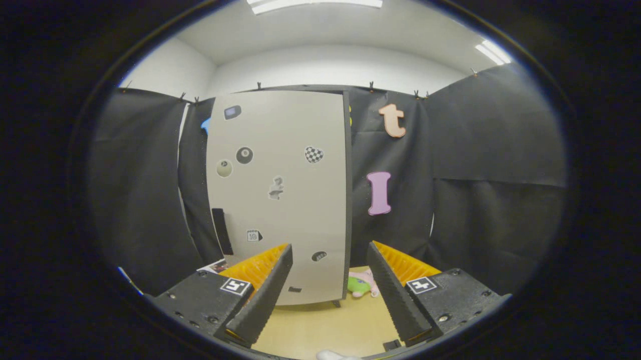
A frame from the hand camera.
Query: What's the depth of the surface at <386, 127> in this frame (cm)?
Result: 102.0 centimetres
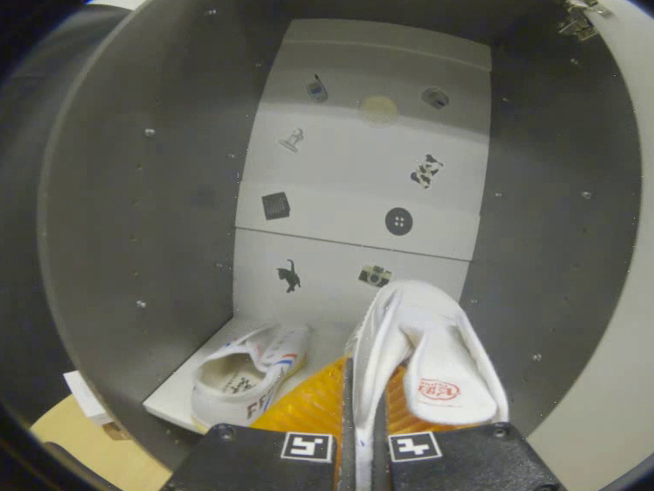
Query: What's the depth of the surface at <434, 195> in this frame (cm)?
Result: 36.8 centimetres
